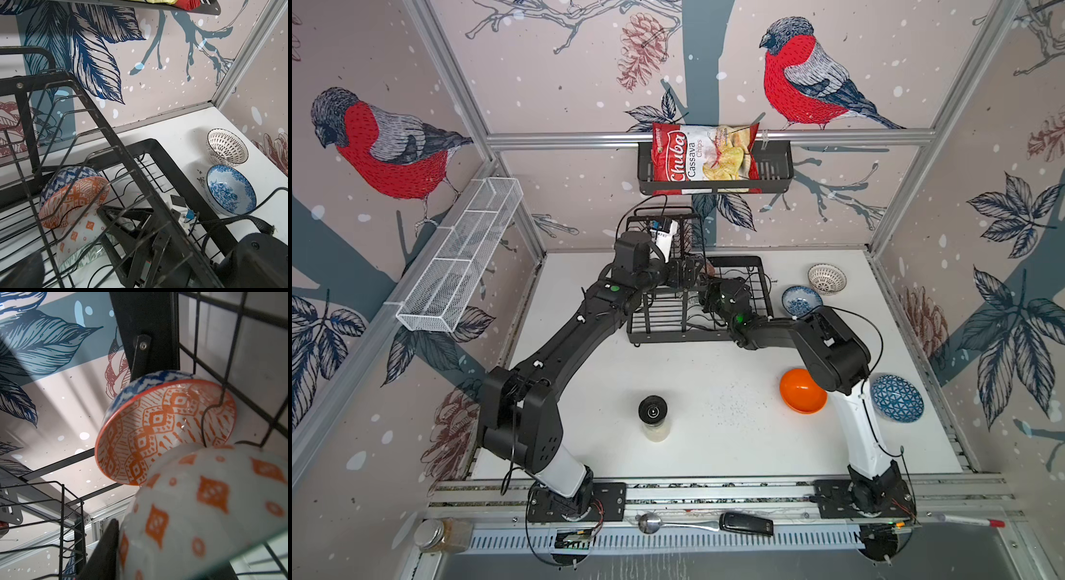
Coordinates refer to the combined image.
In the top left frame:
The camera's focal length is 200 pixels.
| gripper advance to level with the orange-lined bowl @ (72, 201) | 165 millimetres |
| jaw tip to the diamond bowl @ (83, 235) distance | 219 millimetres |
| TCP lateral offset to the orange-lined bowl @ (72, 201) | left by 95 millimetres |
